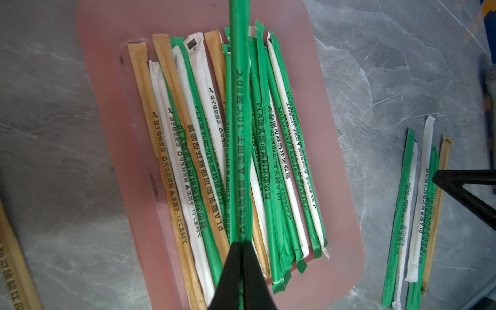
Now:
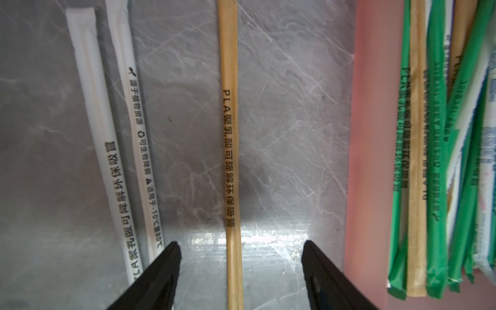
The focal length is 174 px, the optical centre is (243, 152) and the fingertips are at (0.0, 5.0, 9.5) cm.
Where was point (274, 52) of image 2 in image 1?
[42, 146]
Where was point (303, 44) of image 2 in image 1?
[75, 130]
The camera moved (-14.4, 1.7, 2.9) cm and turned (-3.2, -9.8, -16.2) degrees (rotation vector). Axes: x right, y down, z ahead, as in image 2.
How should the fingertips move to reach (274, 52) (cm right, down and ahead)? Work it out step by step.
Same point in image 1: (42, 146)
Lens distortion: small
With the camera's turn undone = (42, 146) rotated by (3.2, 9.8, 16.2) degrees = (108, 94)
Shift in x = 108 - 274 = -166 px
Pixels from centre = 108 - 243 = -135 px
Depth = (focal length · move right - pixels from centre · move ahead) / shift = (174 · (-14.4) - (-135) · 2.9) / (-166) = (-2505.6 - (-391.5)) / (-166) = -2114.1 / (-166) = 12.7 cm
Right of the camera ≈ 2.3 cm
Down from the camera ≈ -6.8 cm
Offset = (right, down, depth) - fingertips = (2.3, -6.8, 12.7) - (0.0, 5.0, 9.5) = (2.3, -11.8, 3.2) cm
Is that point where the fingertips would close? no
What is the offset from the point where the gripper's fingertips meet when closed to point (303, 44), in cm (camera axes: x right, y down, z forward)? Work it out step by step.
Same point in image 1: (75, 130)
Lens distortion: small
With the camera's turn undone = (75, 130) rotated by (3.2, 9.8, 16.2) degrees = (135, 87)
Shift in x = 135 - 303 = -168 px
Pixels from centre = 135 - 243 = -108 px
Depth = (focal length · move right - pixels from centre · move ahead) / shift = (174 · (-14.4) - (-108) · 2.9) / (-168) = (-2505.6 - (-313.2)) / (-168) = -2192.4 / (-168) = 13.1 cm
Right of the camera ≈ 4.5 cm
Down from the camera ≈ -7.7 cm
Offset = (right, down, depth) - fingertips = (4.5, -7.7, 13.1) - (0.0, 5.0, 9.5) = (4.5, -12.7, 3.6) cm
Is that point where the fingertips would close? no
